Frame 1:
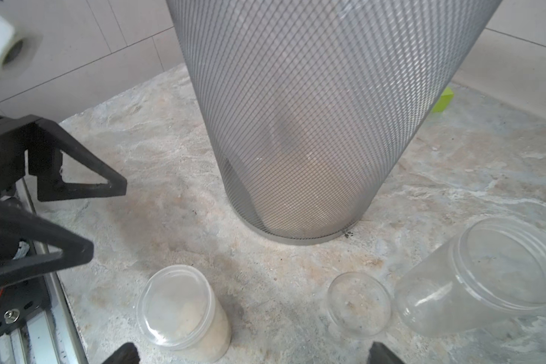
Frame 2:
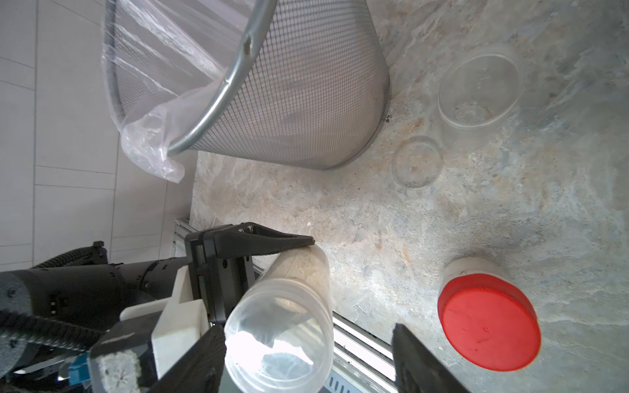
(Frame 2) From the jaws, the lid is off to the right as seen in the photo.
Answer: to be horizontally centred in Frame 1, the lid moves right.
